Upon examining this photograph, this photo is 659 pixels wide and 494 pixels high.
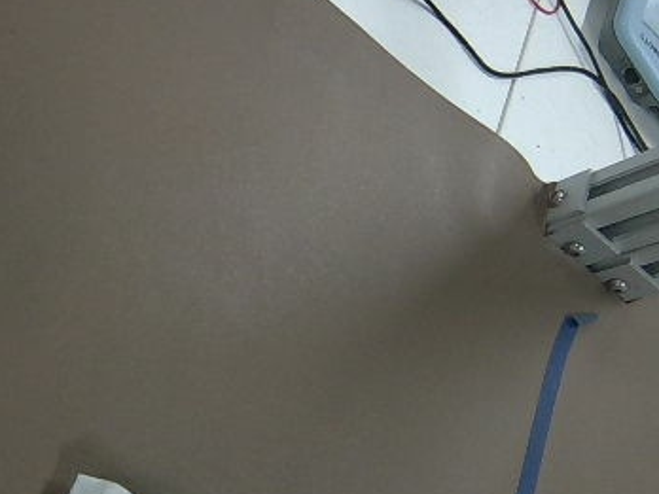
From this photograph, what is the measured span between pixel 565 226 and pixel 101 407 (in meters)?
0.25

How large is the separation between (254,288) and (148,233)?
4.7cm

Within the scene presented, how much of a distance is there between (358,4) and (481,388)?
289 mm

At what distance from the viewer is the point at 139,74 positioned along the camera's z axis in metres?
0.33

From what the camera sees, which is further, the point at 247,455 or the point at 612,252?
the point at 612,252

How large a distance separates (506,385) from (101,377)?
19.2cm

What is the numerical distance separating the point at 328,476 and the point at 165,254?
102 mm

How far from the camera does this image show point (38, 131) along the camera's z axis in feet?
0.97

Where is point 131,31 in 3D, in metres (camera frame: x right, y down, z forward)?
(-0.075, -0.082, 0.330)

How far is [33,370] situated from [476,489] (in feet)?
0.64

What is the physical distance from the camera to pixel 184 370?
0.30 meters

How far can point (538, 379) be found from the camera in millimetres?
413

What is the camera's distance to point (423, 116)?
1.365ft

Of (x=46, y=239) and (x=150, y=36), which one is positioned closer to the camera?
(x=46, y=239)

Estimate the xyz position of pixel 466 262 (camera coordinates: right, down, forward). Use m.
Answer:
(0.061, 0.007, 0.406)

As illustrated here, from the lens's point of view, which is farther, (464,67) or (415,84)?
(464,67)

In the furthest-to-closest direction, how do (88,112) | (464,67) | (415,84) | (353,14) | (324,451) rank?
(464,67) > (353,14) > (415,84) > (324,451) > (88,112)

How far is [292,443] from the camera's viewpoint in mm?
323

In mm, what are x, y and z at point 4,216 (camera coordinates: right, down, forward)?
(-106, -10, 279)

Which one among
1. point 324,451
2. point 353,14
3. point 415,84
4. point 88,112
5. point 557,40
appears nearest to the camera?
point 88,112

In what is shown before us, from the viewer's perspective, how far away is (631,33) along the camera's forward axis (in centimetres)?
70.9

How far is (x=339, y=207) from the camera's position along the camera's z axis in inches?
14.54

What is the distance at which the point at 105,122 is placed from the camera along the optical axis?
312mm
